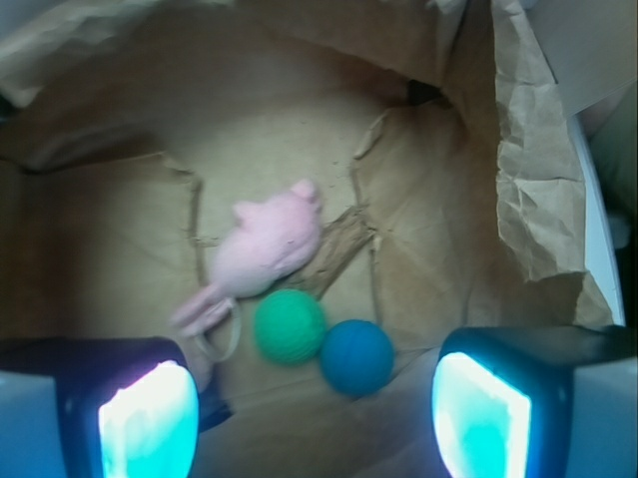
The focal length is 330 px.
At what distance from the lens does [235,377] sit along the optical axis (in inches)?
7.24

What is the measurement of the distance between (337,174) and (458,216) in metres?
0.078

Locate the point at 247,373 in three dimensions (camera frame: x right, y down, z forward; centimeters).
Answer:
(-4.1, 7.7, 18.5)

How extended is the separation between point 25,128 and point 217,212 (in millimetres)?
102

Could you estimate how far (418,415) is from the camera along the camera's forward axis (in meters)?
0.182

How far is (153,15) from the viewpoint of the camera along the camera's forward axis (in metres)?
0.132

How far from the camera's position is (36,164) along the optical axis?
0.165 metres

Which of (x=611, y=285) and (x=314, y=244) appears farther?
(x=611, y=285)

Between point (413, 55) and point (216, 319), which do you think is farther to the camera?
point (216, 319)

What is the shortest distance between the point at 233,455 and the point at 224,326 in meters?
0.073

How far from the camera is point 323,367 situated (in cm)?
17.2

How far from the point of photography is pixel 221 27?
0.513ft

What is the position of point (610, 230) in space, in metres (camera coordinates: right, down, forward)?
(0.220, -0.007, 0.237)

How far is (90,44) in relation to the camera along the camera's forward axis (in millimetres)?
119

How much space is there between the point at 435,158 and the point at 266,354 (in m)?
0.152

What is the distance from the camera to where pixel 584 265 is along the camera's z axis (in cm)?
10.8

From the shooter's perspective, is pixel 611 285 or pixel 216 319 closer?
pixel 216 319

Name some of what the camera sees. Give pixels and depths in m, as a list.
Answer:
- green ball [288,326]: 0.164 m
- teal-blue ball [356,356]: 0.165 m
- brown paper bag [518,191]: 0.116 m
- pink plush toy [266,249]: 0.162 m
